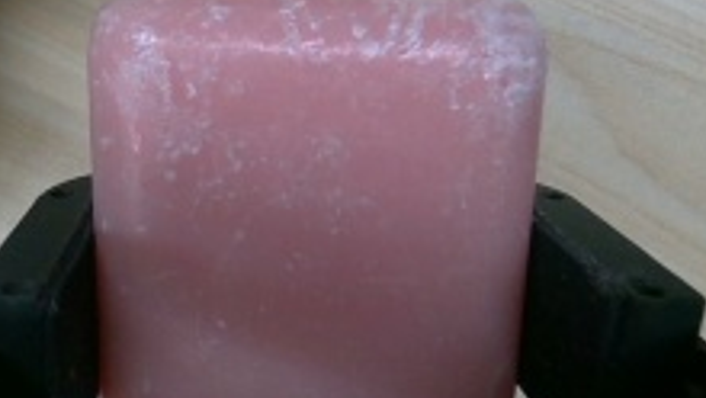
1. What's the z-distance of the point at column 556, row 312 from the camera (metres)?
about 0.086 metres
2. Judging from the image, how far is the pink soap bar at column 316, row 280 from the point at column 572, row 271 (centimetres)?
about 2.9 centimetres
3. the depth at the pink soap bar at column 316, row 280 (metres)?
about 0.079 metres
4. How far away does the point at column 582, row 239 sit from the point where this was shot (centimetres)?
about 8.6 centimetres
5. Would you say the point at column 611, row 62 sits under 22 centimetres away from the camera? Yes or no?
yes
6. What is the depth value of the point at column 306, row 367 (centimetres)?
about 8.1 centimetres
